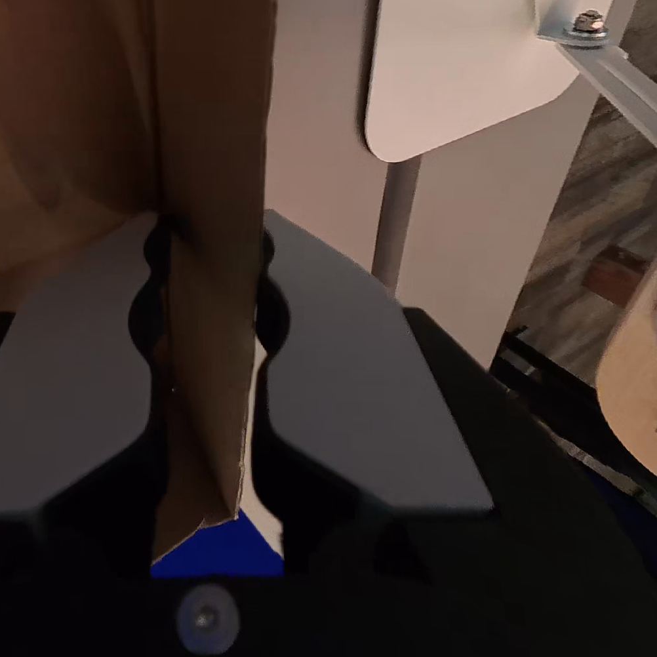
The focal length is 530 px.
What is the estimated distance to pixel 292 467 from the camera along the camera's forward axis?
0.073 metres

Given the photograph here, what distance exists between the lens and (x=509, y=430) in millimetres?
84

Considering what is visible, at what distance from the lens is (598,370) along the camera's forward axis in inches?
8.03

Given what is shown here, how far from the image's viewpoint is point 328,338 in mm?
93

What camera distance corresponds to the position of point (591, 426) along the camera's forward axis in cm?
268.0

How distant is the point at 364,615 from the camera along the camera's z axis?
0.187 feet

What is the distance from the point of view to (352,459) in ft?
0.246

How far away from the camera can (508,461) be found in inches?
3.12
